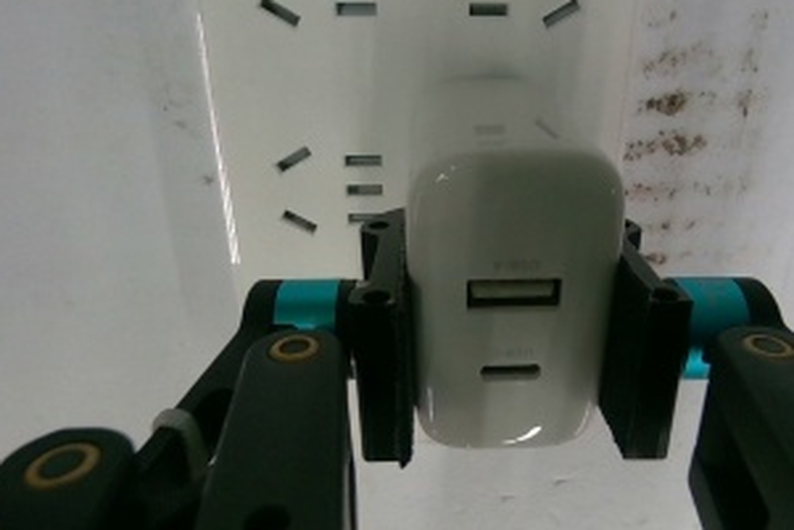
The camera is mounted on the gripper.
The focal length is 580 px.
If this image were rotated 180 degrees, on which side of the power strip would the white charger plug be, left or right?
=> Left.
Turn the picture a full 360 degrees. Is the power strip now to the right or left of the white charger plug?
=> Left.
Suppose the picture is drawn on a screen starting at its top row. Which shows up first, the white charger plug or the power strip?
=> The power strip.
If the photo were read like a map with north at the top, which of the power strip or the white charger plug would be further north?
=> The power strip.
